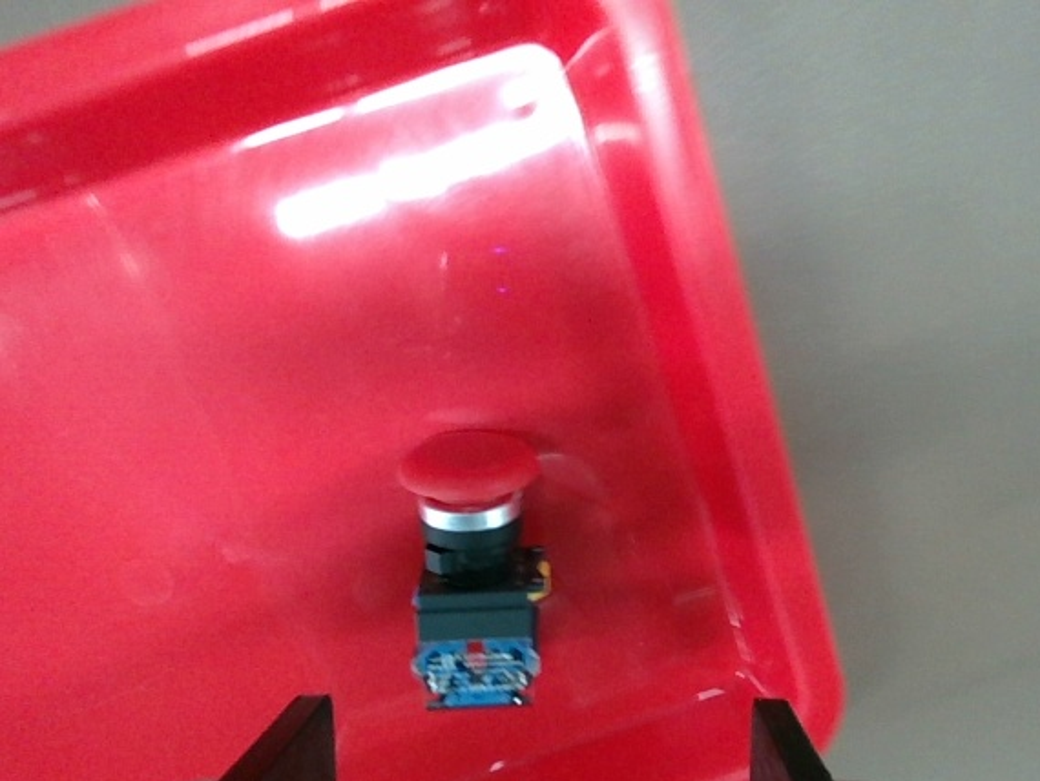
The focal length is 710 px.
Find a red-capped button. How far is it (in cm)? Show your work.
Position in the image: (464, 469)
Endpoints: (400, 469), (539, 469)
Apparent span = 539 − 400 = 139 px
Real span ≈ 4.0 cm
Distance = focal length × real span / apparent span = 710 × 4.0 / 139 = 20.4 cm
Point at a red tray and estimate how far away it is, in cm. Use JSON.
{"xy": [318, 236], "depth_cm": 19.5}
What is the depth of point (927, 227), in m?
0.212
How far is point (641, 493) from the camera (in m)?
0.228
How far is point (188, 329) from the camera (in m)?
0.199
